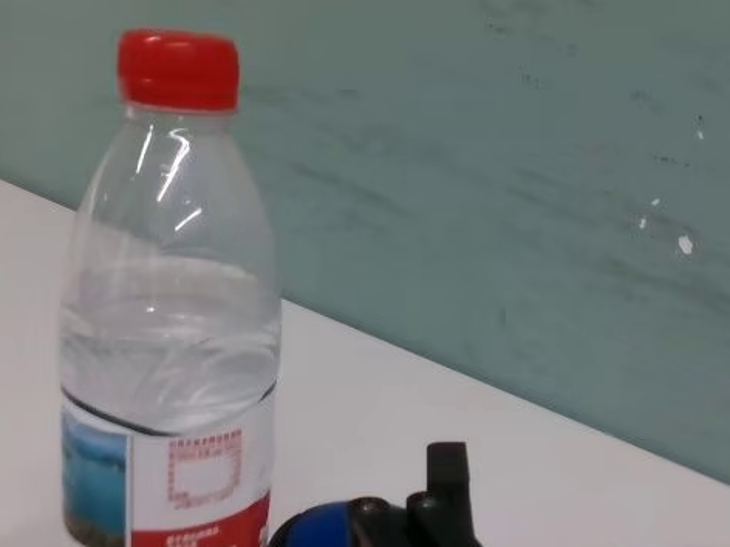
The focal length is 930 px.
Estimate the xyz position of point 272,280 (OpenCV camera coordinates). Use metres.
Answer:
(-0.027, 0.002, 0.281)

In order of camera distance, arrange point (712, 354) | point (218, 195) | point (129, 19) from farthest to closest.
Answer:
point (129, 19)
point (712, 354)
point (218, 195)

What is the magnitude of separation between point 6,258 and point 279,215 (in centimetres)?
21.6

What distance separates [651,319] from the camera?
0.519 m

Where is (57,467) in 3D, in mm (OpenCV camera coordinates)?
(-151, 96, 469)

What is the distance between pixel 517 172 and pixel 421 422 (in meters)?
0.160

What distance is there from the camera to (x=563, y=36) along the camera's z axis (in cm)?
52.3

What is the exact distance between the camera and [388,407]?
22.02 inches

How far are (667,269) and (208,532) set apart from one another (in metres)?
0.322

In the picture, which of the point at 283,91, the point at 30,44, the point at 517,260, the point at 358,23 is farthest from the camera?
the point at 30,44

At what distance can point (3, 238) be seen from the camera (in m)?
0.786

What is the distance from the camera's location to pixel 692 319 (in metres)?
0.503

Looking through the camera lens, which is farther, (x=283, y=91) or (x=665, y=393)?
(x=283, y=91)

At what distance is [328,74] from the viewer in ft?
2.114

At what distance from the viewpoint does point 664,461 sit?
523 millimetres

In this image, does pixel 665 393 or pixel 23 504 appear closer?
pixel 23 504

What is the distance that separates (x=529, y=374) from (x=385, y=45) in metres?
0.229

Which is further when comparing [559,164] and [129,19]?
[129,19]

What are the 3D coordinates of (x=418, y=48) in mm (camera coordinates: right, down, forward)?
(34, -139, 591)

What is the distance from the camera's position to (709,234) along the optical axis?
489 mm

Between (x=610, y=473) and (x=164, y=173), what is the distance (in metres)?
0.338

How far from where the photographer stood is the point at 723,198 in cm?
48.0
